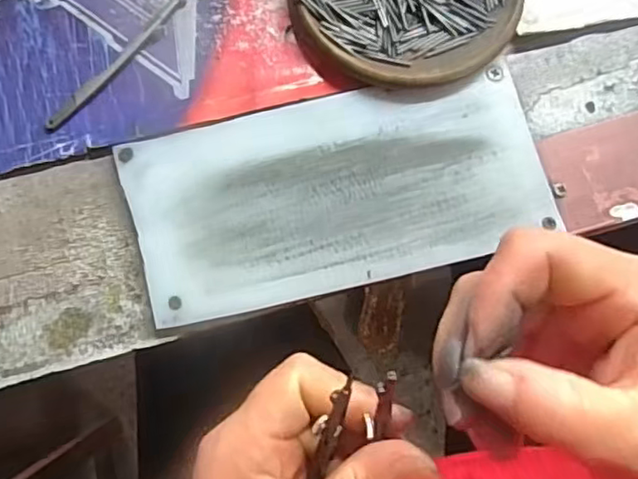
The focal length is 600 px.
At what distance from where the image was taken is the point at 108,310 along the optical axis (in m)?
0.288

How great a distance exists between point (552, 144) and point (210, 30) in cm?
18.4

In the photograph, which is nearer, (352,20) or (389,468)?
(389,468)

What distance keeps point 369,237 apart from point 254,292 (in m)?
0.060

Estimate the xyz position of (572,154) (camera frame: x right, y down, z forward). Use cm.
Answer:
(12.4, -4.3, 30.7)

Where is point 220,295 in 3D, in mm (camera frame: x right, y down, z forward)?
(-47, 26, 284)

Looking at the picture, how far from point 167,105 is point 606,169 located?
0.723ft

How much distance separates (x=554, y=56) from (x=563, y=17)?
0.067ft

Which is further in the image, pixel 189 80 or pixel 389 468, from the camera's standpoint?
pixel 189 80

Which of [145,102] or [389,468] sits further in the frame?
[145,102]

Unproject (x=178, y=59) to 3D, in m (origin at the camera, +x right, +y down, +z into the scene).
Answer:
(-0.074, -0.095, 0.305)

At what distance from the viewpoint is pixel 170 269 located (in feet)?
0.928

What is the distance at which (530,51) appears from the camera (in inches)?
12.43

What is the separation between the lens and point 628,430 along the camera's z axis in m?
0.185

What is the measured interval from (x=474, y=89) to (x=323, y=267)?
0.117m

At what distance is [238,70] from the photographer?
0.303 metres

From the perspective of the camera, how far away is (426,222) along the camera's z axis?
293mm

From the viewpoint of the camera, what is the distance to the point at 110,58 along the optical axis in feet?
0.992

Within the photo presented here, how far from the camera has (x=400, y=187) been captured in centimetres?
29.4

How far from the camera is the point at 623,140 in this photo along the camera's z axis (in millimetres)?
310

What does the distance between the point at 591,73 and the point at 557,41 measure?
0.078 feet
